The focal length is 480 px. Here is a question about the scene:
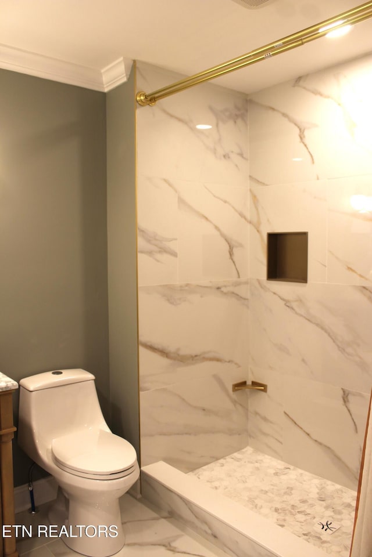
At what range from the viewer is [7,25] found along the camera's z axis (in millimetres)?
2145

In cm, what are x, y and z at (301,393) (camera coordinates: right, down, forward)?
(69, 69, 284)

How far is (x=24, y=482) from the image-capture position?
2551 mm

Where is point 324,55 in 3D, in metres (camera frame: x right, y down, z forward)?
(0.72, -1.15, 2.46)

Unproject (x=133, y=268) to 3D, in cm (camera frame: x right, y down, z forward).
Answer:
(-29, -6, 262)

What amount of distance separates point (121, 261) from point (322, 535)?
1719 millimetres

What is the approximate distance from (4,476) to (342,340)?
1.80 metres

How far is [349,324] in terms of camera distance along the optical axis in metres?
2.58

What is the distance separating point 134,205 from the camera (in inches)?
102

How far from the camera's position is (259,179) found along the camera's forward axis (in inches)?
120

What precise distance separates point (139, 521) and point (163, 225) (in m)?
1.57

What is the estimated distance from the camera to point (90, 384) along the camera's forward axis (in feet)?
8.54

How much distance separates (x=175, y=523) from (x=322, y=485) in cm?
87

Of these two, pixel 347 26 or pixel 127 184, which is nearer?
pixel 347 26

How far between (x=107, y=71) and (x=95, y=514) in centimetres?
229

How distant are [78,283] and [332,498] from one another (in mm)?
1820

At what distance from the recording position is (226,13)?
6.58 feet

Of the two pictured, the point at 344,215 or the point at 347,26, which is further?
the point at 344,215

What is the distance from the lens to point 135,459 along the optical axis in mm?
2229

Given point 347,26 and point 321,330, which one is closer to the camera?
point 347,26

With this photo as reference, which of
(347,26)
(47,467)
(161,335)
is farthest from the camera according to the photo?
(161,335)

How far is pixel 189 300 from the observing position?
282 cm

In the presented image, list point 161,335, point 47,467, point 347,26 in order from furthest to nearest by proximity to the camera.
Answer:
1. point 161,335
2. point 47,467
3. point 347,26
